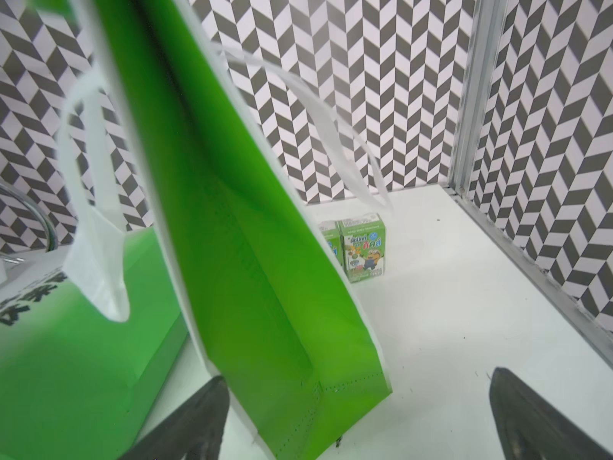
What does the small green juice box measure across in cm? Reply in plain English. The real width of the small green juice box is roughly 5.3 centimetres.
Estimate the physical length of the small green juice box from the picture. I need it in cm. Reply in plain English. The object referred to as the small green juice box is roughly 7.5 centimetres long.
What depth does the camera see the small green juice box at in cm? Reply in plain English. Along the camera's viewing axis, the small green juice box is 30.2 centimetres out.
